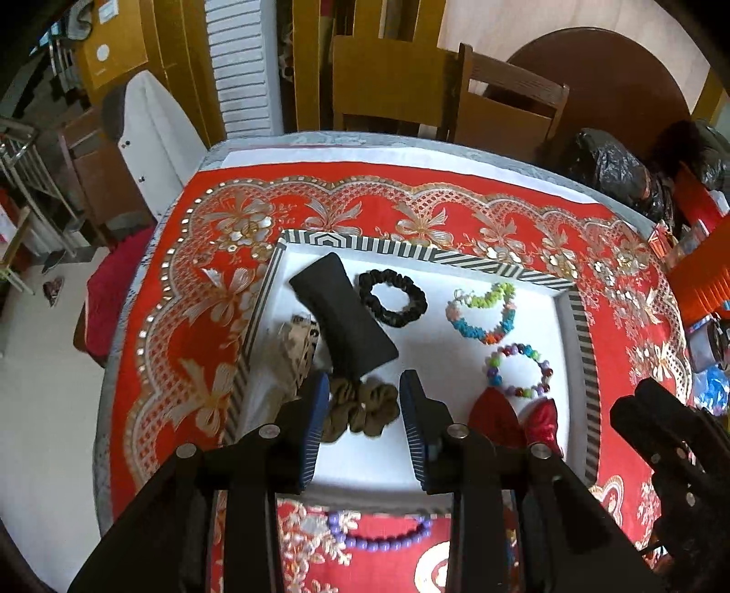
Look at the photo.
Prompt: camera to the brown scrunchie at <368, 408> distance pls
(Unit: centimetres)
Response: around 20.1 cm

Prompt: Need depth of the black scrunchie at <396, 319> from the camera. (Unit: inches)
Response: around 9.8 in

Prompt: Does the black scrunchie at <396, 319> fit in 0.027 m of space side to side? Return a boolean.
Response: false

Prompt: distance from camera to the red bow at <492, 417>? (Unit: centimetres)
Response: around 20.2 cm

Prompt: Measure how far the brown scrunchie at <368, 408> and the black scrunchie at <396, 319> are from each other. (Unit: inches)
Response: around 3.3 in

